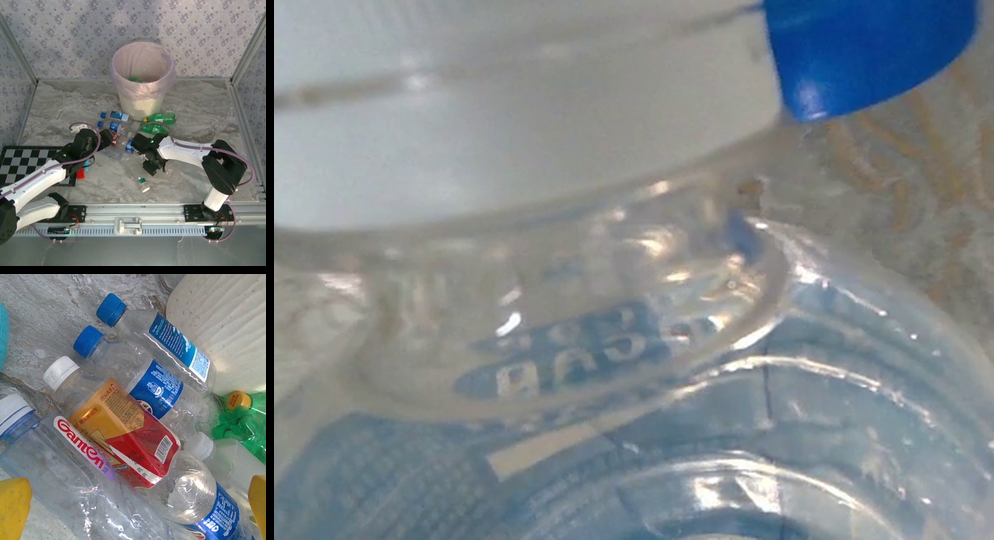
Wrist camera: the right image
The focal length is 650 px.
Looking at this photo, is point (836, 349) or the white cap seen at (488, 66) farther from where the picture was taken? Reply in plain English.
My answer is point (836, 349).

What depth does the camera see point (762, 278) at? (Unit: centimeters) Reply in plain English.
Around 10.8 centimeters.

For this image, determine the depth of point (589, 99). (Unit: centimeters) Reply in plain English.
Point (589, 99) sits about 9.5 centimeters away.

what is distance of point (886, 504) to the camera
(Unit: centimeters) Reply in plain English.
About 11.7 centimeters from the camera.

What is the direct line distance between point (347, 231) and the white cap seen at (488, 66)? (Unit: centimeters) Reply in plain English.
Estimated: 3.2 centimeters.

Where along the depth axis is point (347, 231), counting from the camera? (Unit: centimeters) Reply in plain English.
Somewhere near 9.8 centimeters.

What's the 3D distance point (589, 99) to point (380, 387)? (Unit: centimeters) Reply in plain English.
It's about 5.6 centimeters.

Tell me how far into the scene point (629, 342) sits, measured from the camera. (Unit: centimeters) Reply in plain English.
About 10.7 centimeters from the camera.

